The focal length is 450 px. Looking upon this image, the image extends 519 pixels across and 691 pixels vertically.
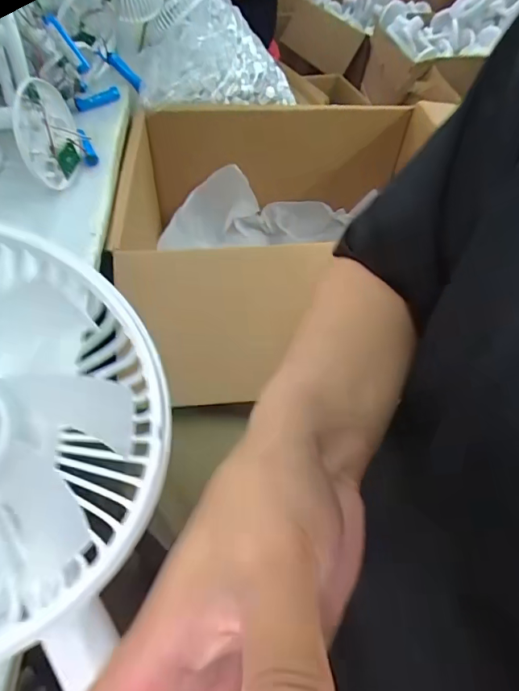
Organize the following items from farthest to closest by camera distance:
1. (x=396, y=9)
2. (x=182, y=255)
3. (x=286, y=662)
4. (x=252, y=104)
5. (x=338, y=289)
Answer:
1. (x=396, y=9)
2. (x=252, y=104)
3. (x=182, y=255)
4. (x=338, y=289)
5. (x=286, y=662)

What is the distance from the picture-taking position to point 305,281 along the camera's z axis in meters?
0.492

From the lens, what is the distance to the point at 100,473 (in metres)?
0.167

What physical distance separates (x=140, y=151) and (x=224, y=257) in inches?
17.14

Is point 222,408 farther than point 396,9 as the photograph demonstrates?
No

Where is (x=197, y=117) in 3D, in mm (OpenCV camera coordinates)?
(-102, -376, 750)

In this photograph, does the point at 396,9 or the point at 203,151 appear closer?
the point at 203,151

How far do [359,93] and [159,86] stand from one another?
101.4 centimetres

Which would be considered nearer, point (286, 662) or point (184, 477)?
point (286, 662)

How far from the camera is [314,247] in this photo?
50.4 cm

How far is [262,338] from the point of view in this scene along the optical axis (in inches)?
20.86

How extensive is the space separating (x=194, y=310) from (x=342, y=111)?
467mm

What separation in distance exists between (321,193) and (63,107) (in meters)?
0.522

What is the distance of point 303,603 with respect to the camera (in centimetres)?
11.6

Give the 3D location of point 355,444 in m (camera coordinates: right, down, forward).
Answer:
(0.043, 0.044, 0.202)

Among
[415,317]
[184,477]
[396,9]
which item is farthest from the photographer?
[396,9]

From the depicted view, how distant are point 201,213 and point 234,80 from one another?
234mm

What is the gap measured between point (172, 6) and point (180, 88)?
178 mm

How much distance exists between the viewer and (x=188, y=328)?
0.526m

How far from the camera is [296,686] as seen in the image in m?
0.106

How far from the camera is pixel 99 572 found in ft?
0.457

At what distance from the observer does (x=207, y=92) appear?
76.6cm

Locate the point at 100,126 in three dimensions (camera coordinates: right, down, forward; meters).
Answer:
(-0.240, -0.331, 0.684)
